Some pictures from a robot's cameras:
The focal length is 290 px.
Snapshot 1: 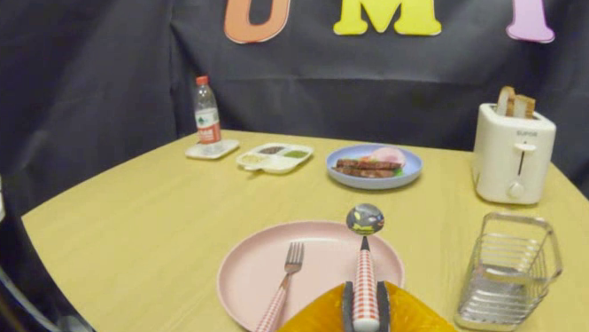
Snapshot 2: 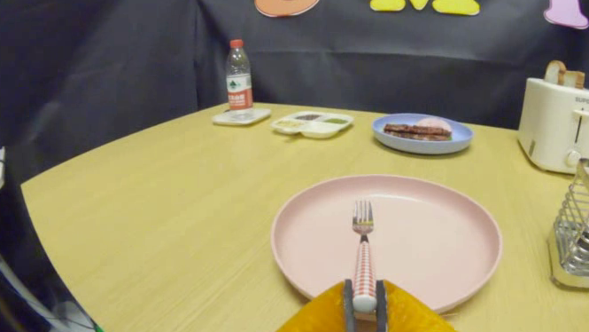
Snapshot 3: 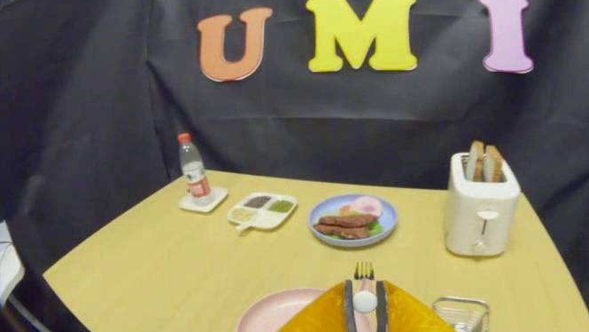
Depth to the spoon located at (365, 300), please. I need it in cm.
Around 12.0 centimeters
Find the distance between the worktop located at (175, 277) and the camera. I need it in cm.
Around 50.4 centimeters
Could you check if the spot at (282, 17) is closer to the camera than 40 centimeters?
Nope
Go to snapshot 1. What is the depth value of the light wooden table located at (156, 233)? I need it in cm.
Around 41.2 centimeters
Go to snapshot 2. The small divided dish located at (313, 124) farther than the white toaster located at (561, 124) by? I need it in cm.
Around 29.3 centimeters
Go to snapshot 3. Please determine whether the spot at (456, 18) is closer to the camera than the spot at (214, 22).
Yep
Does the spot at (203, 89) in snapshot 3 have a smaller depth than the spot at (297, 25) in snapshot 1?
Nope
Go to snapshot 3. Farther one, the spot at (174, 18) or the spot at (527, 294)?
The spot at (174, 18)
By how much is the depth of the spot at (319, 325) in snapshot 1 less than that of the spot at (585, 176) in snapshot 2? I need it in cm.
4.4 centimeters
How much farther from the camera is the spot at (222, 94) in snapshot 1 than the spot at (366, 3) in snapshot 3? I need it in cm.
32.3 centimeters
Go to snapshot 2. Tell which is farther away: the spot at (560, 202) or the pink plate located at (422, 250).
The spot at (560, 202)
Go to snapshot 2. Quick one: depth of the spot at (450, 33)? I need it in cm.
Around 65.7 centimeters
